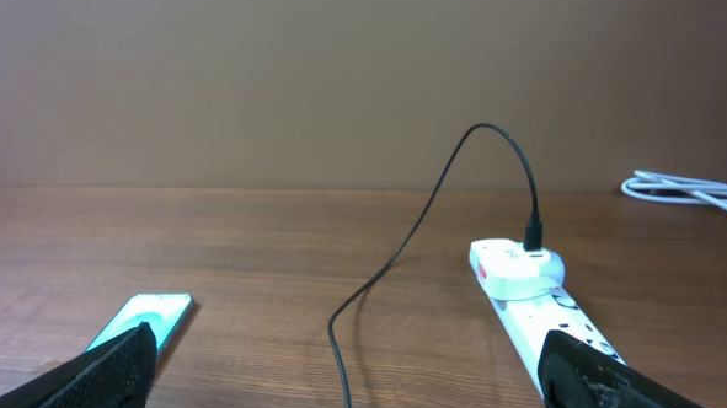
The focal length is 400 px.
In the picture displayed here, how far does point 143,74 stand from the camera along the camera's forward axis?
1.989 ft

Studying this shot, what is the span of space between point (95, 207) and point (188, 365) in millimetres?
432

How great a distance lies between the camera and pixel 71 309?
1.299 feet

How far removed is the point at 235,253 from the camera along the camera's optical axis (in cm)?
48.5

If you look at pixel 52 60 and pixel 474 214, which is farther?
pixel 52 60

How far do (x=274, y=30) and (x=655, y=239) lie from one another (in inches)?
22.05

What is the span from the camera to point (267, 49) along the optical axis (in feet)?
1.879

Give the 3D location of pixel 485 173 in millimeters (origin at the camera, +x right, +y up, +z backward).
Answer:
(188, 47, -625)

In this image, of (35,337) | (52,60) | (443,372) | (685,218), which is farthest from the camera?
(52,60)

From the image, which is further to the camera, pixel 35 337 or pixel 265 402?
pixel 35 337

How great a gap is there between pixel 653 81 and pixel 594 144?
0.104 m

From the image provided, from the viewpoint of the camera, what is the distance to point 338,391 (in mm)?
304

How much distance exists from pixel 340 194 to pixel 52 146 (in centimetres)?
52.4

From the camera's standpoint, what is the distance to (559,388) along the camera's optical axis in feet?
0.290

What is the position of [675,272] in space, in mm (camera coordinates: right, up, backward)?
(325, -71, -425)

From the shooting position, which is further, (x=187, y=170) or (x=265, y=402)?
(x=187, y=170)

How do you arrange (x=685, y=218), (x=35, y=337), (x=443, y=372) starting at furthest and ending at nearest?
1. (x=685, y=218)
2. (x=35, y=337)
3. (x=443, y=372)

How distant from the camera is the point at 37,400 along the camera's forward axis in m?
0.059

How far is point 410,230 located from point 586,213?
9.59 inches

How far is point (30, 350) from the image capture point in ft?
1.136

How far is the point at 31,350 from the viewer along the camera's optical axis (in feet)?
1.136

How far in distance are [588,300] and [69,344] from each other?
0.488m

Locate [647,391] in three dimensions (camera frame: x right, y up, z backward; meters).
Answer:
(0.046, -0.031, -0.067)
